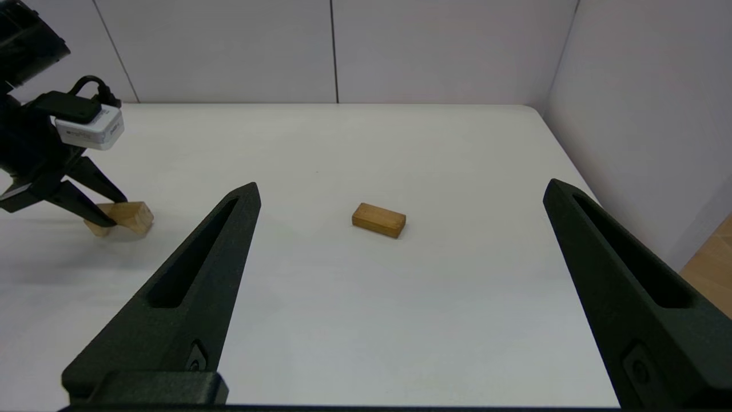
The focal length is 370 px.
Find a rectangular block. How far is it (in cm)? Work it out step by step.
Position in the image: (377, 219)
Opposite edges: (354, 212), (403, 227)
Apparent size = sqrt((403 - 354)^2 + (227 - 212)^2) = 51 px
Real size: about 6.2 cm
Distance from the camera = focal length * real size / apparent size = 370 * 6.2 / 51 = 45.0 cm
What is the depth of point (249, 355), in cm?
32.2
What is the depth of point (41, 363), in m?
0.320
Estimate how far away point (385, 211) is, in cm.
44.6
